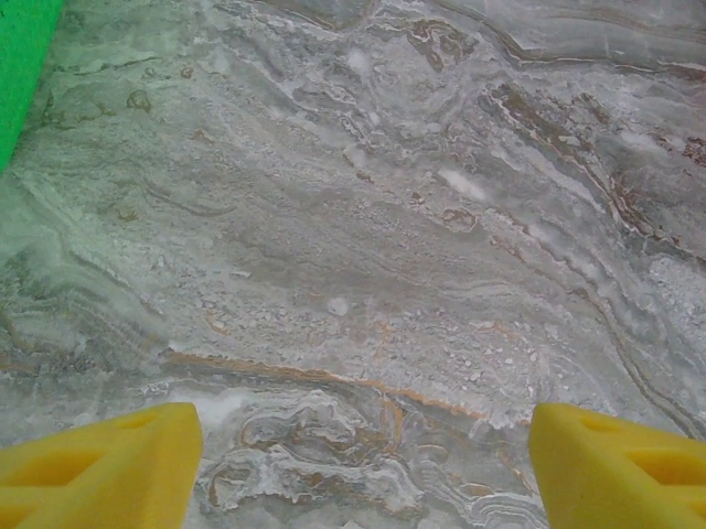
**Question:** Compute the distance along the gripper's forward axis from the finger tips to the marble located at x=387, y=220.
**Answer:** 0.171 m in the pointing direction.

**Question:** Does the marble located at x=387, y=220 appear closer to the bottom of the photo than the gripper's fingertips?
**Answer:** No.

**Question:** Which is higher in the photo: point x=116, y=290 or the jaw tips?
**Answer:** In the photo, point x=116, y=290 appears higher than the jaw tips.

